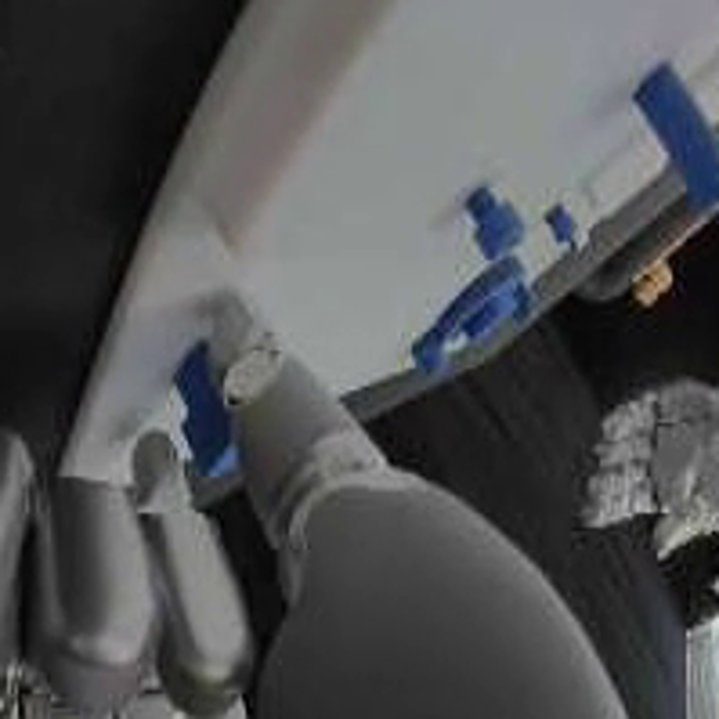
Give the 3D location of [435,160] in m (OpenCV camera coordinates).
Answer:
(0.016, -0.034, 0.105)

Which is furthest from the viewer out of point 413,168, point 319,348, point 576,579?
point 576,579

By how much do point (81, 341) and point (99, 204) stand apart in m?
0.034

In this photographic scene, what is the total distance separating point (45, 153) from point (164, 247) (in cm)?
2.9

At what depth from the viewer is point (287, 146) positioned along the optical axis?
0.234 feet

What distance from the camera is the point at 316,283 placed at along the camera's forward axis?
150 millimetres

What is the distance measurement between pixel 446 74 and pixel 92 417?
0.346ft

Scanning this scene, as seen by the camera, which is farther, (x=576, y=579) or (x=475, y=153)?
(x=576, y=579)

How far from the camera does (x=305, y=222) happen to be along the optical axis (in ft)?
0.296

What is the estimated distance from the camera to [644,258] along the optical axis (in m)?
1.369

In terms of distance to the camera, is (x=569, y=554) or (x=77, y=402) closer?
(x=77, y=402)

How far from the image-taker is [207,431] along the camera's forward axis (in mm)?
118

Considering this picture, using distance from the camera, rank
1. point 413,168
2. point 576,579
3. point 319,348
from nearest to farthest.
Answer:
point 413,168
point 319,348
point 576,579

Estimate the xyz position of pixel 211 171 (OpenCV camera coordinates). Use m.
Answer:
(-0.023, -0.026, 0.078)

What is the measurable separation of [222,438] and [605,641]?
1711 mm

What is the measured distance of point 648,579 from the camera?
205.9cm

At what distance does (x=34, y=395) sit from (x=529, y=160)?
144mm

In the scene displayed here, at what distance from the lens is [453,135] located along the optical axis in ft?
0.325

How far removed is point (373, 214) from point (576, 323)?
9.342 feet

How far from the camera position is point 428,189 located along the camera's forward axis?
117mm

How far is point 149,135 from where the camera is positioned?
0.245ft

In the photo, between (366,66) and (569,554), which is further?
(569,554)

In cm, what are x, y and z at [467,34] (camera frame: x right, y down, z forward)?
(1.8, -4.1, 7.3)
